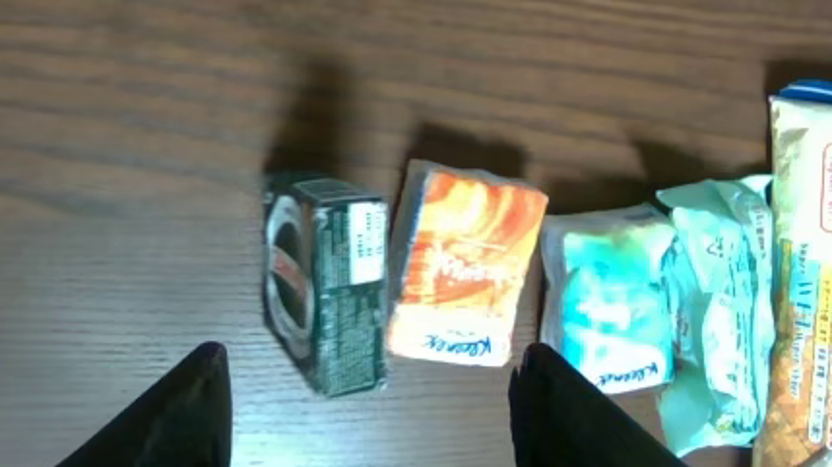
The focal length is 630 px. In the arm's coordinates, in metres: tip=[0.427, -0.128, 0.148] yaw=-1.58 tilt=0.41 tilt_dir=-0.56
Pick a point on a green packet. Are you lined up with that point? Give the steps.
Green packet: at (714, 400)
Going straight down, the gripper lands at: (284, 220)
Offset right in the picture: about 0.166 m
Offset up in the picture: about -0.075 m
Picture right, in the arm's axes = (cos(yaw), sin(yaw)) = (cos(-1.58), sin(-1.58)) = (-0.009, -1.000)
Picture up, in the arm's axes = (-sin(yaw), cos(yaw)) = (1.000, -0.009)
Move = offset right * picture right + offset up * picture up = 0.166 * (-0.009, -1.000) + (-0.075) * (1.000, -0.009) = (-0.076, -0.165) m
Target = tip + move = (0.427, -0.128) + (-0.076, -0.165) = (0.351, -0.293) m
Length of the move = sqrt((-0.076)^2 + (-0.165)^2) = 0.182 m
Lined up (within 0.02 m)? 0.182 >= 0.02, so no
